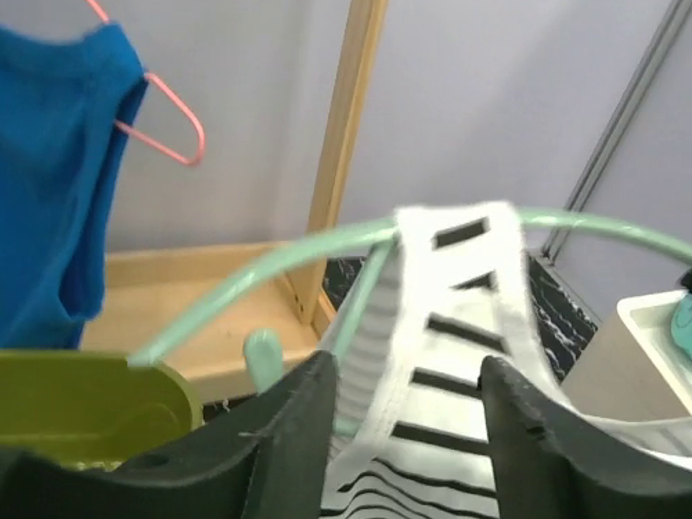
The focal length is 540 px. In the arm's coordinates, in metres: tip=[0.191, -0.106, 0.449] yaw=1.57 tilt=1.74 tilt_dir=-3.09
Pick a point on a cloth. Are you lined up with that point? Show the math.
Cloth: at (47, 101)
Going straight down, the gripper lands at: (385, 422)
Offset right in the image ≈ -0.247 m
Offset up in the image ≈ 0.282 m
Image right, in the arm's axes = (cos(yaw), sin(yaw)) = (cos(1.57), sin(1.57)) = (0.001, 1.000)
Image up, in the arm's axes = (-sin(yaw), cos(yaw)) = (-1.000, 0.001)
Move = offset right × image right + offset up × image up = -0.247 × (0.001, 1.000) + 0.282 × (-1.000, 0.001) = (-0.282, -0.247) m
New position = tip + move = (0.191, -0.106) + (-0.282, -0.247) = (-0.091, -0.353) m
Length of the move = √((-0.282)² + (-0.247)²) = 0.375 m
Lined up (within 0.02 m)? 0.375 ≥ 0.02, so no
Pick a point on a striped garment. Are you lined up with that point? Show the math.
Striped garment: at (404, 468)
Going straight down, the gripper lands at: (385, 422)
Offset right in the image ≈ 0.013 m
Offset up in the image ≈ 0.001 m
Image right, in the arm's axes = (cos(yaw), sin(yaw)) = (cos(1.57), sin(1.57)) = (0.001, 1.000)
Image up, in the arm's axes = (-sin(yaw), cos(yaw)) = (-1.000, 0.001)
Move = offset right × image right + offset up × image up = 0.013 × (0.001, 1.000) + 0.001 × (-1.000, 0.001) = (-0.001, 0.013) m
New position = tip + move = (0.191, -0.106) + (-0.001, 0.013) = (0.190, -0.093) m
Length of the move = √((-0.001)² + 0.013²) = 0.013 m
Lined up (within 0.02 m)? 0.013 < 0.02, so yes
